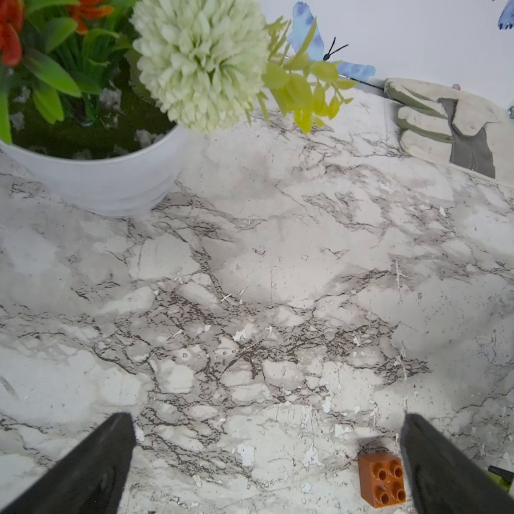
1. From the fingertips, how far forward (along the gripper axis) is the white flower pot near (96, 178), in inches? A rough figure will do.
Approximately 4 inches.
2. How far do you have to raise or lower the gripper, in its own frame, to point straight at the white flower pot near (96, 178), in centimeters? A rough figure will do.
The up/down offset of the white flower pot near (96, 178) from the tool axis, in the gripper's frame, is 5 centimeters up.
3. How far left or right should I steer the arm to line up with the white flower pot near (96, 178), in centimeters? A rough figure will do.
Roughly 9 centimeters left for the white flower pot near (96, 178).
